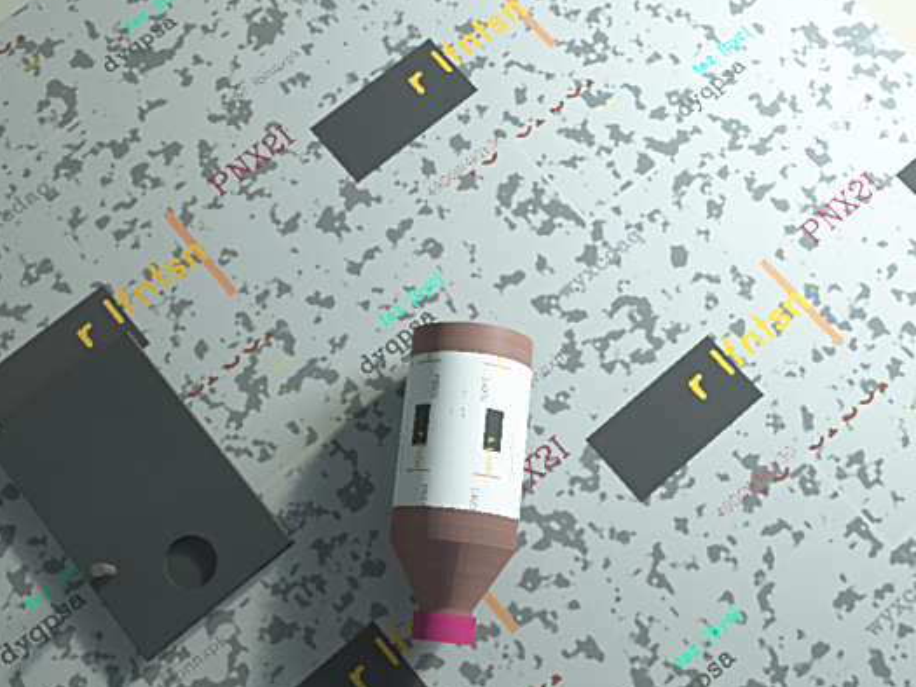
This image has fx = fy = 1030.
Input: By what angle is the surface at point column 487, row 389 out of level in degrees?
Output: 17
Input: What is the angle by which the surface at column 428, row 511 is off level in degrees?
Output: 25
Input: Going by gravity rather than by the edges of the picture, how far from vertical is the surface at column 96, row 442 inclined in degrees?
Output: 90
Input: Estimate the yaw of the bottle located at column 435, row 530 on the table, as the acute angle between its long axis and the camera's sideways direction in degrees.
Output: 84
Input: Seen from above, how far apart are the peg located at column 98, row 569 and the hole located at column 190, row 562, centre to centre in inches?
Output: 1.6
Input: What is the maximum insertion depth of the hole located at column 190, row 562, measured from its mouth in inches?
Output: 0.2
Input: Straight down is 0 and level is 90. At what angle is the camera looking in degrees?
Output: 15
